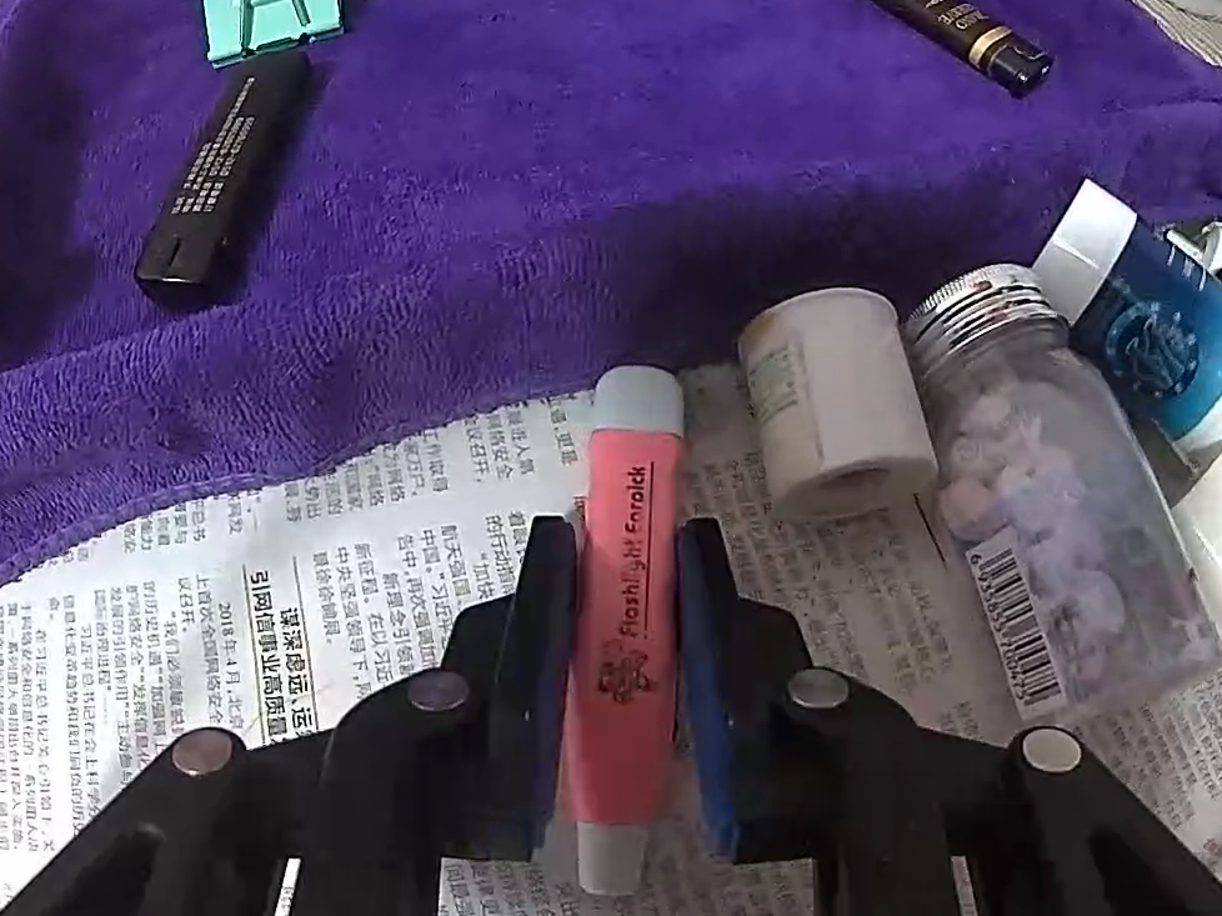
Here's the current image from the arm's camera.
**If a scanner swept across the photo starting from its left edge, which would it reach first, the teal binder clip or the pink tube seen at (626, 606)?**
the teal binder clip

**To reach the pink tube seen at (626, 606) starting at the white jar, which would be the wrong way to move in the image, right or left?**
right

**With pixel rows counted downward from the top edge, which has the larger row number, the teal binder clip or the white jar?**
the white jar

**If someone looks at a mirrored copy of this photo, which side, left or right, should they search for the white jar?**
left

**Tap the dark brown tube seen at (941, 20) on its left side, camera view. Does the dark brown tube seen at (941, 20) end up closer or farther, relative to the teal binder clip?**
farther

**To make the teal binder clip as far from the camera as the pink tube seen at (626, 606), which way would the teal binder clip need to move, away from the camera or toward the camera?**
toward the camera

